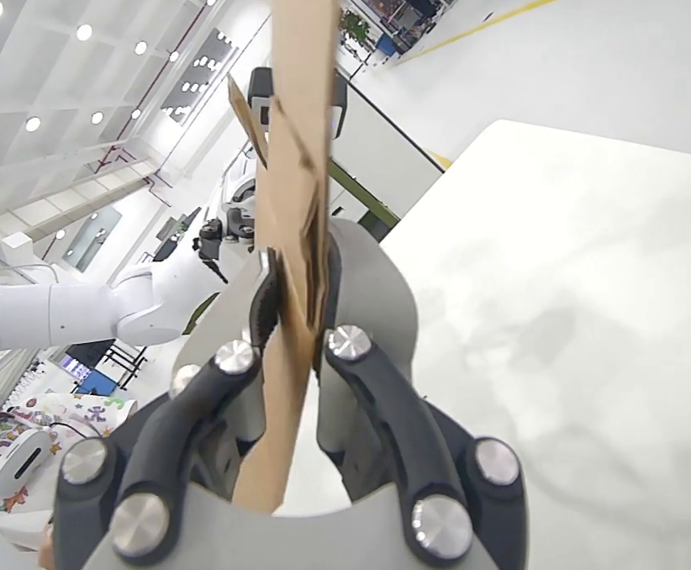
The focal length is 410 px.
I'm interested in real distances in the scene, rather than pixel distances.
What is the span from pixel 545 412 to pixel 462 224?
0.291m

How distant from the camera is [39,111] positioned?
473.5cm

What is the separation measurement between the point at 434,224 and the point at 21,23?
5.483 metres

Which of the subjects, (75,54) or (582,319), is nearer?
(582,319)

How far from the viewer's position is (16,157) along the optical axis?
4.889 meters

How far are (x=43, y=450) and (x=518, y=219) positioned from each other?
1064 mm

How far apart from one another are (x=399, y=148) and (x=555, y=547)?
1395mm

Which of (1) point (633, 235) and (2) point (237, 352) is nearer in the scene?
(2) point (237, 352)

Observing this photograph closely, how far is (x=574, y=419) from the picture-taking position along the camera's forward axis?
282 mm

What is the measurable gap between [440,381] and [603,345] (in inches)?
6.14

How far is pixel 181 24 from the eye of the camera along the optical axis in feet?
19.586

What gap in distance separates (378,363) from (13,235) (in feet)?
20.801

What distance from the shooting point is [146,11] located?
513.0 centimetres

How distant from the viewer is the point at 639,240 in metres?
0.314

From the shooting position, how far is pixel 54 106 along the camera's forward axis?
16.073 ft

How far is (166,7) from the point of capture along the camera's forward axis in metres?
5.431

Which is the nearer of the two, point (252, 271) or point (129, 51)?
point (252, 271)

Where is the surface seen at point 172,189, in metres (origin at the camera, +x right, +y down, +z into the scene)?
(-2.718, -1.502, 6.002)

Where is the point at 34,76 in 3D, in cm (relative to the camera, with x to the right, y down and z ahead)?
(-377.8, -251.4, 424.4)

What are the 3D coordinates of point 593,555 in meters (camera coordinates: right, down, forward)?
(0.135, 0.147, 0.228)

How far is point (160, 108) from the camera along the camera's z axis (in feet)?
20.609

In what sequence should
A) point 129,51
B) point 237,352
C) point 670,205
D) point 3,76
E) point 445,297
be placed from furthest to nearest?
point 129,51 → point 3,76 → point 445,297 → point 670,205 → point 237,352

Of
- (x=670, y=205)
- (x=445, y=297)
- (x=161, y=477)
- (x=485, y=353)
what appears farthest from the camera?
(x=445, y=297)
